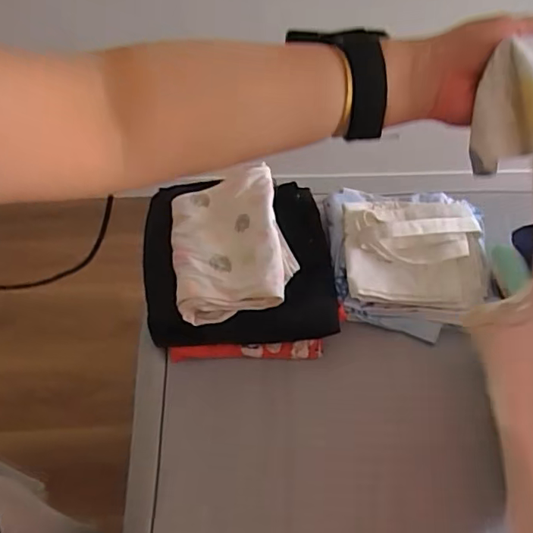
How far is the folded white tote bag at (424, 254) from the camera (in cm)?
75.3
